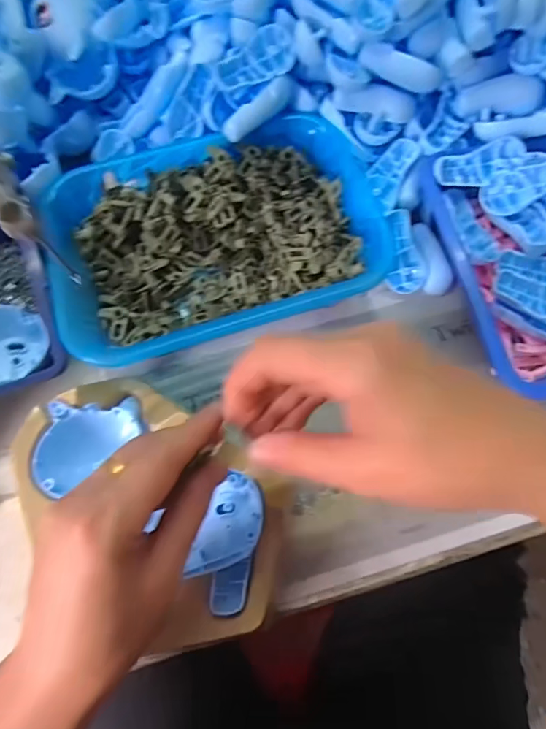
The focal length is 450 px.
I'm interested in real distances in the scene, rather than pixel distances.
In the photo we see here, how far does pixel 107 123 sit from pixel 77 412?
287 millimetres

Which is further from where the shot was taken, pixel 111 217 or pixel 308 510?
pixel 111 217

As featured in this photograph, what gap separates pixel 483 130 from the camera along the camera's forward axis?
1.228ft

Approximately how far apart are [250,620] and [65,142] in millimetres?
438

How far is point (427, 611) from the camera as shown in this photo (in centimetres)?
40.2

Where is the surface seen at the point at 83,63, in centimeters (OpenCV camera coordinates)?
(-17.5, -27.8, 41.6)

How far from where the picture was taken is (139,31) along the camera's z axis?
15.56 inches

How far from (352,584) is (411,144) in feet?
1.144

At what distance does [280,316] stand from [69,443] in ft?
0.573

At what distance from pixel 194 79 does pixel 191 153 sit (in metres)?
0.056

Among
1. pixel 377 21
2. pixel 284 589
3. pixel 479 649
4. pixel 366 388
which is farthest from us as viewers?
pixel 479 649

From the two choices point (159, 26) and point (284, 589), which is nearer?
point (284, 589)

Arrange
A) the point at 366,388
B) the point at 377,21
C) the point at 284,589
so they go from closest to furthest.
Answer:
1. the point at 366,388
2. the point at 284,589
3. the point at 377,21

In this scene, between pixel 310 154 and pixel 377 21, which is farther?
pixel 310 154

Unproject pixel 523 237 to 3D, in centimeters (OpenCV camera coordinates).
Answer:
(19.7, -10.0, 35.6)

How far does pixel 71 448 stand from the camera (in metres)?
0.313

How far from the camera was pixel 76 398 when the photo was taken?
0.319m

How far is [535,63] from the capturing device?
35.3 centimetres

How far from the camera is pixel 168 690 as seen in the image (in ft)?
1.301

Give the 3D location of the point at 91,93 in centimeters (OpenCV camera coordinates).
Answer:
(-16.1, -24.0, 39.9)

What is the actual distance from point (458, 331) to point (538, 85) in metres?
0.208

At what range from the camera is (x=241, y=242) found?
38.5 centimetres

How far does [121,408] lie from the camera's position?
12.97 inches
